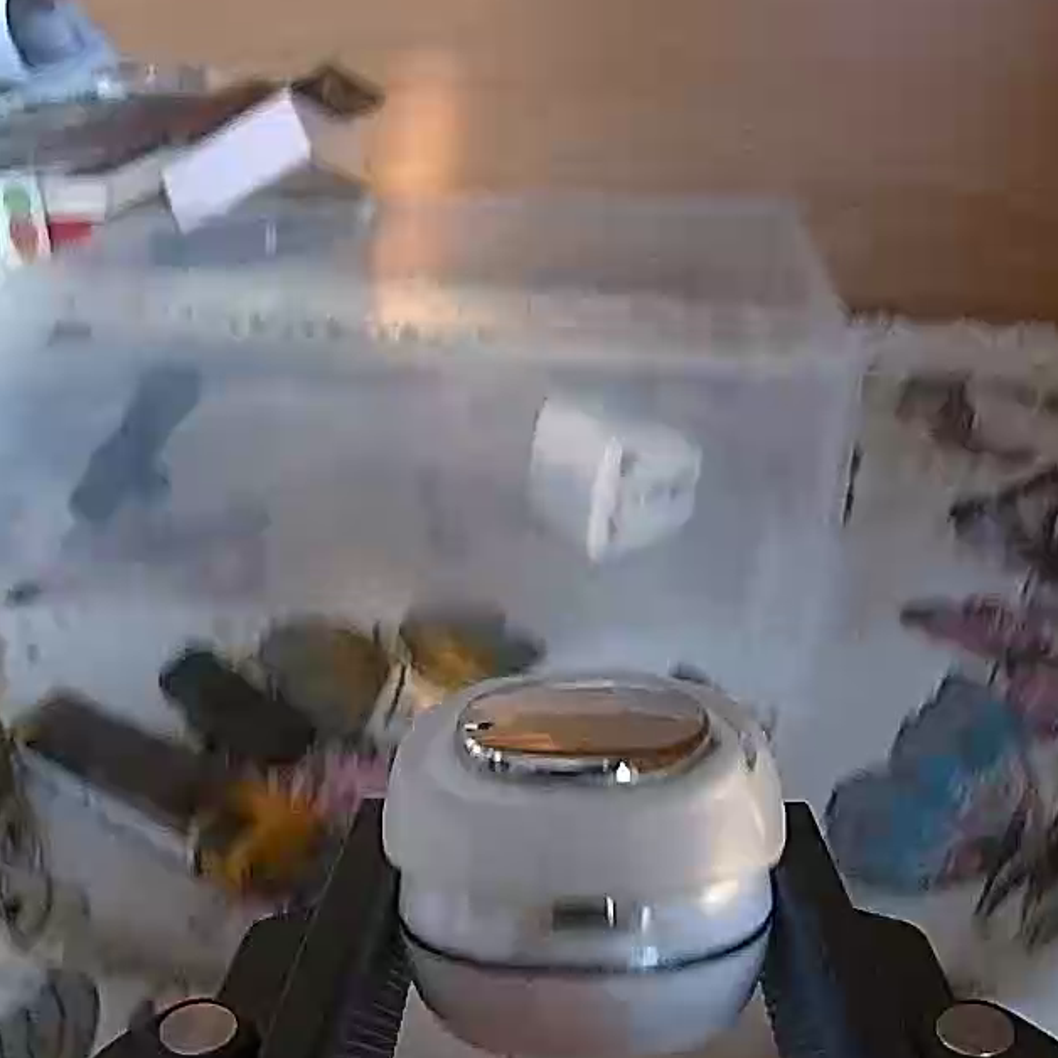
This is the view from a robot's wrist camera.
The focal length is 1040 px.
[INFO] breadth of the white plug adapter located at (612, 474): 1.5 in
